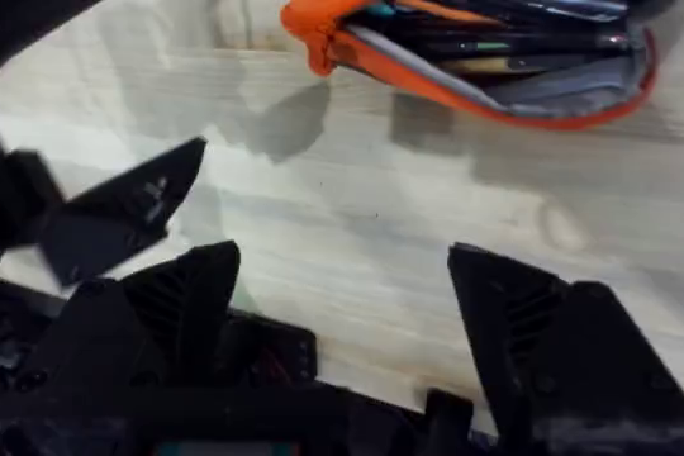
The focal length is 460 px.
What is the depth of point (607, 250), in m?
0.350
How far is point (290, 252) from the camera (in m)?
0.479
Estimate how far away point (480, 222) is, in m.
0.381
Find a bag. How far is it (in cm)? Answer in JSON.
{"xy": [487, 77], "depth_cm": 30.5}
